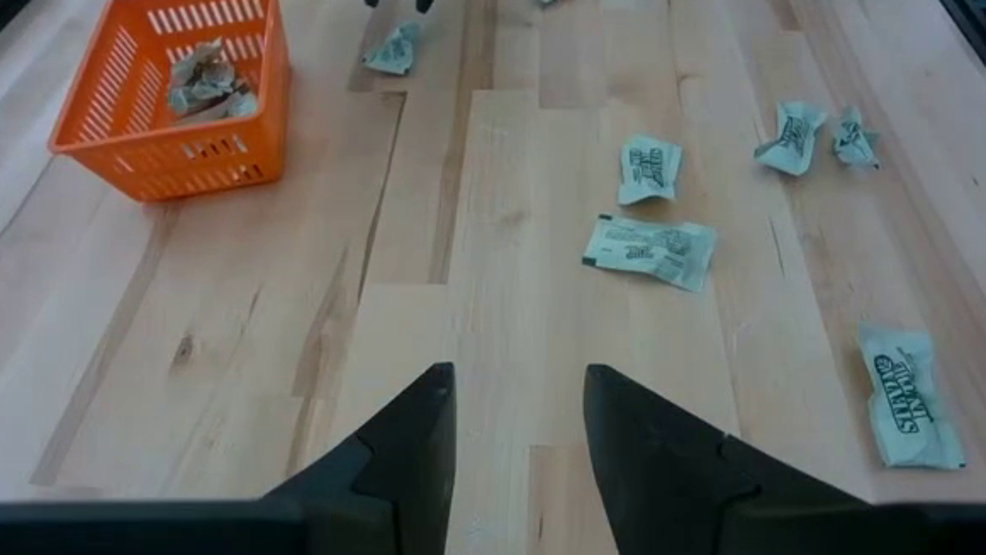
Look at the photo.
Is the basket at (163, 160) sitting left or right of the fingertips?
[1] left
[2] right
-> [1] left
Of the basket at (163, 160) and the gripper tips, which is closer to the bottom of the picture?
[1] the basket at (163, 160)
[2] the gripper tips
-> [2] the gripper tips
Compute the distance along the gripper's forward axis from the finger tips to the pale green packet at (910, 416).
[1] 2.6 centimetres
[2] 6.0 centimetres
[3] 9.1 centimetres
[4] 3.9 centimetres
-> [3] 9.1 centimetres
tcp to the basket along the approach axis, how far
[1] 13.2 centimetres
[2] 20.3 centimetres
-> [2] 20.3 centimetres
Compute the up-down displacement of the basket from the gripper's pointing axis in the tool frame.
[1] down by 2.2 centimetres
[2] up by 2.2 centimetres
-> [2] up by 2.2 centimetres
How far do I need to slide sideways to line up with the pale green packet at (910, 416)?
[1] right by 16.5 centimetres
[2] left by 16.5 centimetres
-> [1] right by 16.5 centimetres
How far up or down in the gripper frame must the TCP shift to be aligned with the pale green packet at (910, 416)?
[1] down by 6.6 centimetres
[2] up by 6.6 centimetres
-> [1] down by 6.6 centimetres
